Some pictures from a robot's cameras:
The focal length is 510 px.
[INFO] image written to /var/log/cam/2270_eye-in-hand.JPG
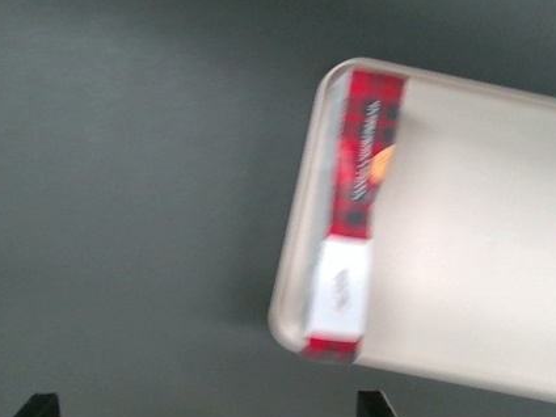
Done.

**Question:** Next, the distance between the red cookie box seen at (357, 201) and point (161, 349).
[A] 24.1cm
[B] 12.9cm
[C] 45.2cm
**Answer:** A

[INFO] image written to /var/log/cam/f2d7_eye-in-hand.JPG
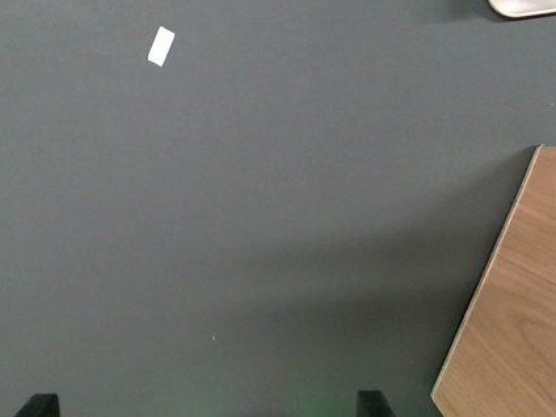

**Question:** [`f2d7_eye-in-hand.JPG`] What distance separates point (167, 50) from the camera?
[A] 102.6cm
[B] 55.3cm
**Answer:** B

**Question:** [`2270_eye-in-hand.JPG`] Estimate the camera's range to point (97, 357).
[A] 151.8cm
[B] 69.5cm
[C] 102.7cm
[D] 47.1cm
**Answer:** D

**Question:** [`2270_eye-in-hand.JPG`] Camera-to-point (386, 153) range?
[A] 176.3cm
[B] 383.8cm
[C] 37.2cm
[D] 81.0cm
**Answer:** C

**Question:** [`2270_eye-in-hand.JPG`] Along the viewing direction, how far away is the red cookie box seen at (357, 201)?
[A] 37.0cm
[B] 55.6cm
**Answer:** A

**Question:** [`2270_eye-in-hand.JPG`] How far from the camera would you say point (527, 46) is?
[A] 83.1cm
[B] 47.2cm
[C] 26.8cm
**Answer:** B

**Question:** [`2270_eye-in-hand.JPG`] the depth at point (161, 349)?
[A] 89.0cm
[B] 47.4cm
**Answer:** B

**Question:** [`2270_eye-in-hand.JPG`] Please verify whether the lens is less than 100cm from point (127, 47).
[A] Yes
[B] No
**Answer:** A

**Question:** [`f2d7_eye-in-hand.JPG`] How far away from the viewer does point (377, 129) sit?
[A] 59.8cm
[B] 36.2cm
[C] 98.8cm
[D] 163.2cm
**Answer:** A

